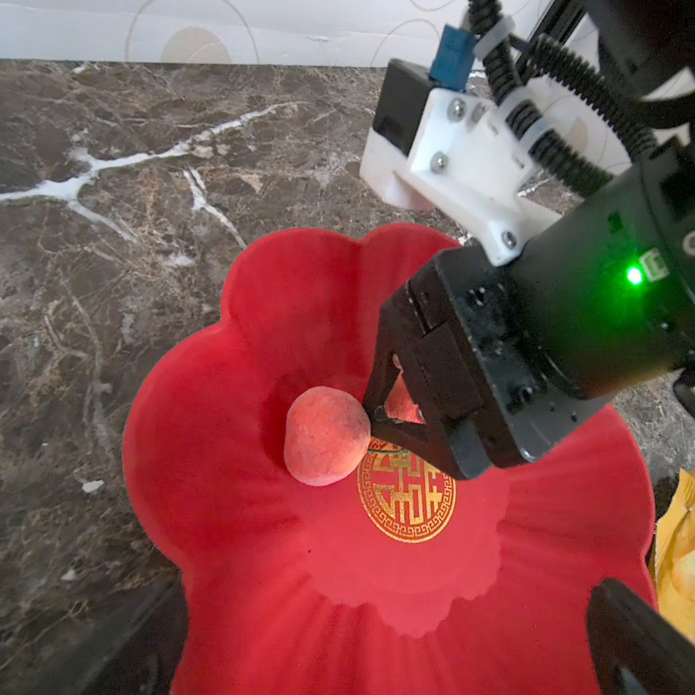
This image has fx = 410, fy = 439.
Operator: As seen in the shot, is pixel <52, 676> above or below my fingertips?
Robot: Pixel <52, 676> appears below the fingertips in the shot.
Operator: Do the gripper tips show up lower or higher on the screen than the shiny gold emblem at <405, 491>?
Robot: The gripper tips are lower in the 2D image.
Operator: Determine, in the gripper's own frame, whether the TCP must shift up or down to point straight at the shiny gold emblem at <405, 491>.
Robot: Shift down.
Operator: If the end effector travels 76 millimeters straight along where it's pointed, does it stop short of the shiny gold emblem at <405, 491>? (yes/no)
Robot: yes
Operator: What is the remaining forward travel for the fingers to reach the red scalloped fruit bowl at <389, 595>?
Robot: 68 millimeters in the pointing direction.
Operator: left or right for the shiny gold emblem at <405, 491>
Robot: Easy: right.
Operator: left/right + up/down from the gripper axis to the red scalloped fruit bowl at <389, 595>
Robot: Move 2 millimeters right and 93 millimeters down.
